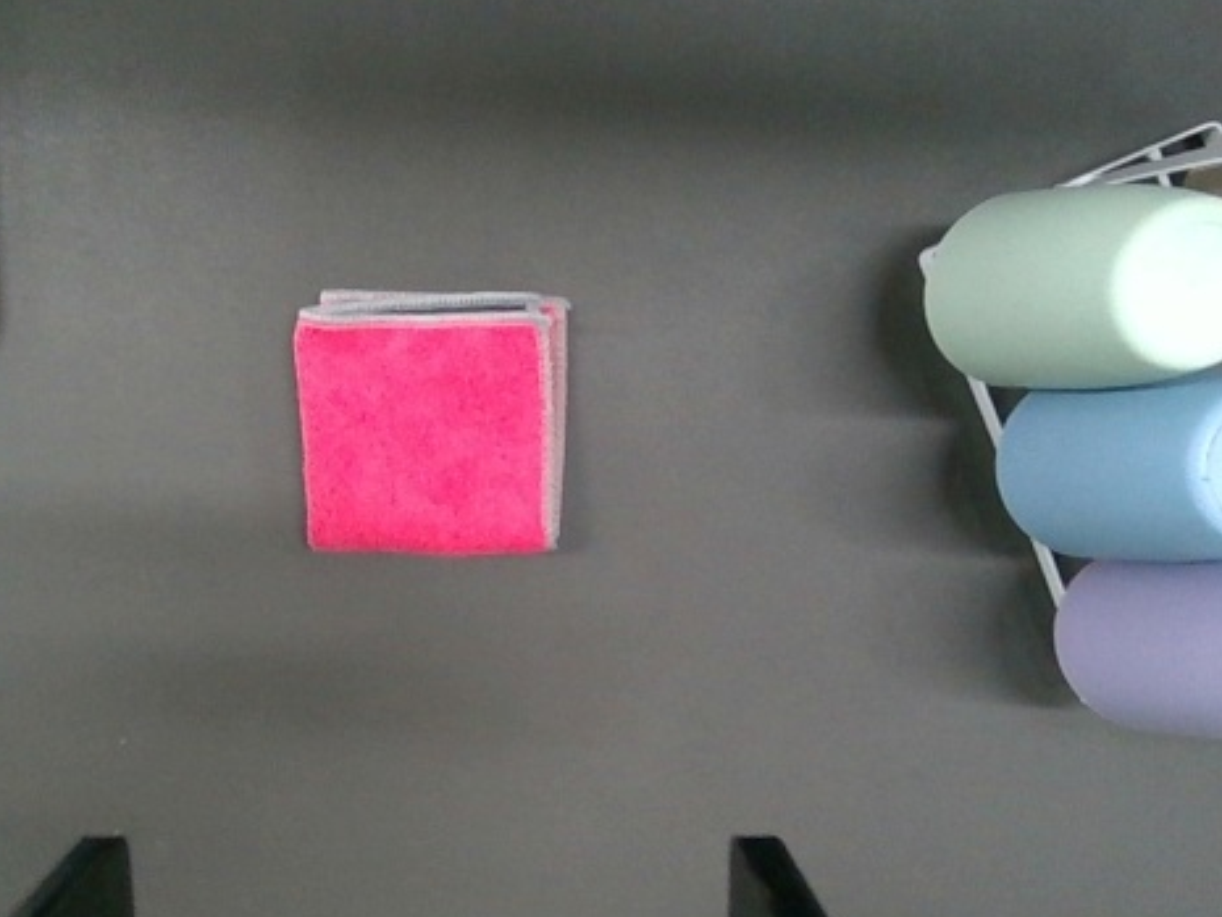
[request] check: width of the pink cloth located at <432, 392> < 20 cm?
[reply] yes
[request] what is distance of the pink cloth located at <432, 392> to the camera
Give it in centimetres. Use a full sentence.
[reply] The pink cloth located at <432, 392> sits 47.6 cm from the camera.
